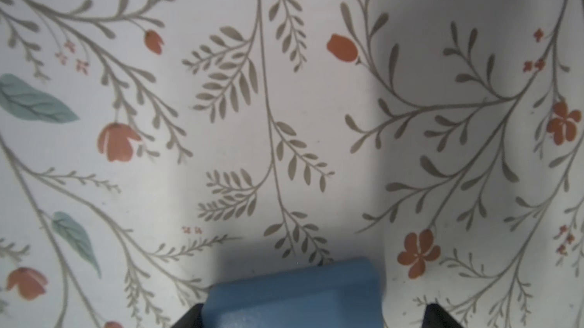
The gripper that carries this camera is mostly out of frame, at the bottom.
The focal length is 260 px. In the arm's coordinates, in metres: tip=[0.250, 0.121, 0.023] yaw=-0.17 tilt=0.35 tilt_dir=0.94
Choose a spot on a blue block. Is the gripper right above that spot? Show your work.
Blue block: at (293, 323)
Where the gripper would land: (316, 316)
Offset right in the image ~ -0.009 m
Offset up in the image ~ 0.004 m
Image right, in the arm's axes = (cos(yaw), sin(yaw)) = (cos(-0.17), sin(-0.17)) = (0.986, -0.169)
Image up, in the arm's axes = (-sin(yaw), cos(yaw)) = (0.169, 0.986)
Move = offset right * image right + offset up * image up = -0.009 * (0.986, -0.169) + 0.004 * (0.169, 0.986) = (-0.008, 0.005) m
New position = tip + move = (0.250, 0.121) + (-0.008, 0.005) = (0.242, 0.126) m
Distance to move = sqrt((-0.008)**2 + 0.005**2) = 0.009 m
Lined up (within 0.02 m)? 0.009 < 0.02, so yes
